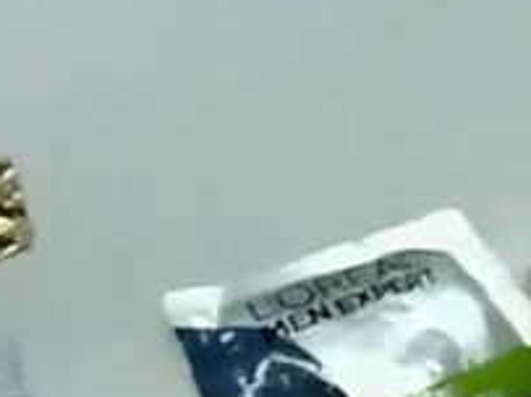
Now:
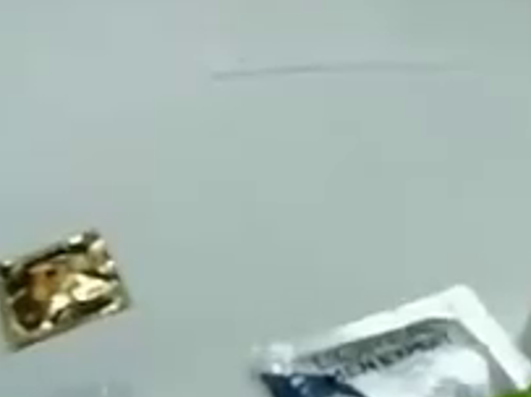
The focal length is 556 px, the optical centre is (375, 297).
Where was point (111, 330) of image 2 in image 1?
[8, 277]
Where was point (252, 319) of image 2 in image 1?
[179, 258]
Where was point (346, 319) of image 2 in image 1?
[297, 254]
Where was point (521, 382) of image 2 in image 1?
[527, 336]
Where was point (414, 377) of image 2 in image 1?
[382, 330]
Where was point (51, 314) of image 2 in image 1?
out of view
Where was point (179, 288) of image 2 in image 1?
[92, 221]
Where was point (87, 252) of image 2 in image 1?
out of view
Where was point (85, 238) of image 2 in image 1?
out of view
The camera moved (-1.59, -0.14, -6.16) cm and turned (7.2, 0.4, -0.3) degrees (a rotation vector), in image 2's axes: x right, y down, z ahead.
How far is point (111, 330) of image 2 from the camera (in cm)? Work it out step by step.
Match in image 1: (8, 277)
Lens distortion: too large to triangulate
Estimated depth: about 22.9 cm
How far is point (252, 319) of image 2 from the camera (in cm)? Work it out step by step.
Match in image 1: (179, 258)
Lens distortion: too large to triangulate
Estimated depth: about 25.2 cm
